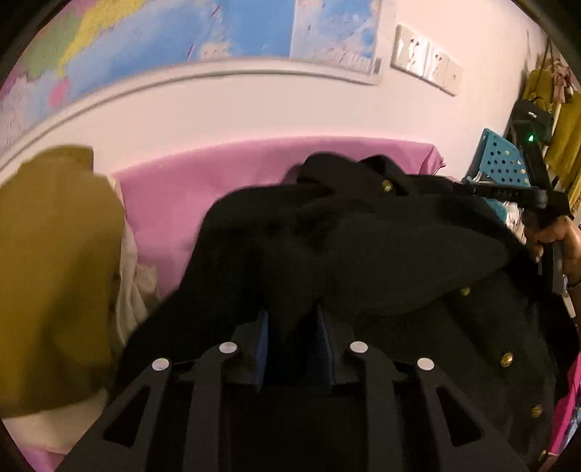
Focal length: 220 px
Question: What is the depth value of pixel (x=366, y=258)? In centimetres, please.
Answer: about 13.4 centimetres

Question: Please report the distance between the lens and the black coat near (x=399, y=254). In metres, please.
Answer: about 0.137 metres

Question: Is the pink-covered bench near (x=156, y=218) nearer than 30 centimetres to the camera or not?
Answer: yes

